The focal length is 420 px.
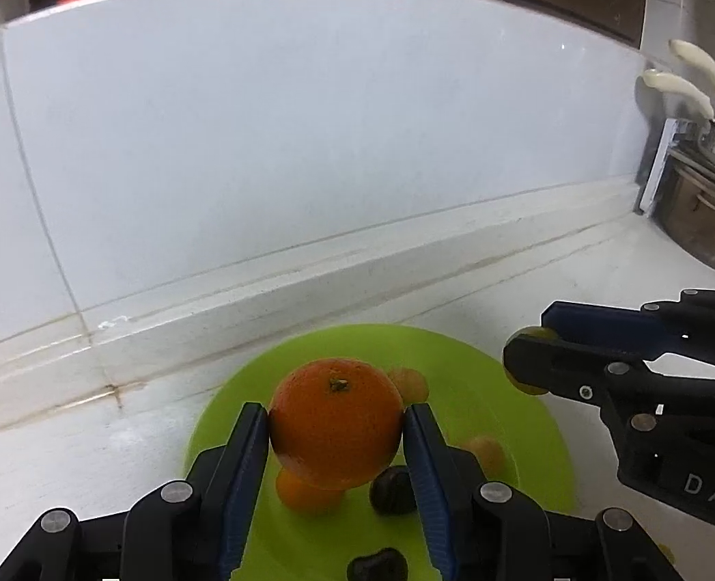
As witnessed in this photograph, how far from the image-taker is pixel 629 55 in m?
0.374

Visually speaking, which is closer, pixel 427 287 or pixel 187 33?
pixel 187 33

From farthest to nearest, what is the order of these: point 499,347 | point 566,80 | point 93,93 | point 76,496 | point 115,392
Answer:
point 566,80
point 499,347
point 115,392
point 76,496
point 93,93

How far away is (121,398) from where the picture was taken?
9.99 inches

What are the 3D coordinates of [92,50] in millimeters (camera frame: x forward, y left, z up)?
(154, 130, 123)

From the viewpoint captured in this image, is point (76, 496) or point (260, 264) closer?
point (76, 496)

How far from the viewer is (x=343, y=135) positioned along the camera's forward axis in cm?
26.5

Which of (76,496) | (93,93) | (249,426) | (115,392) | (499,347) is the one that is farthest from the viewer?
(499,347)

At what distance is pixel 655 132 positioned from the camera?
50.6 centimetres

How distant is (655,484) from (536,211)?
1.250ft

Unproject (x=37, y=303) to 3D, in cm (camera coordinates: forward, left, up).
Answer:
(20.8, 20.1, -0.6)

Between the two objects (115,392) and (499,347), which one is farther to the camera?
(499,347)

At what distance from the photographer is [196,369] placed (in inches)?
11.08

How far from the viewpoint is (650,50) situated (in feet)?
1.548

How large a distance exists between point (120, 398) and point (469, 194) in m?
0.329

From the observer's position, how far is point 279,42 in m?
0.206

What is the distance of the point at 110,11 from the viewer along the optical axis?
147mm

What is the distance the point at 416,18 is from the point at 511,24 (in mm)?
100

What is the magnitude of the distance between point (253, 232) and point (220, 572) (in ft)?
0.762

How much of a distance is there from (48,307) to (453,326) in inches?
11.74

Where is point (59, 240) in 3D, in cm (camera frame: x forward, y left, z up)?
(19.9, 17.2, 3.1)

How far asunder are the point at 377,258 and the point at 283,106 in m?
0.140

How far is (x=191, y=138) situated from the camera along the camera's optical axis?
0.213 metres
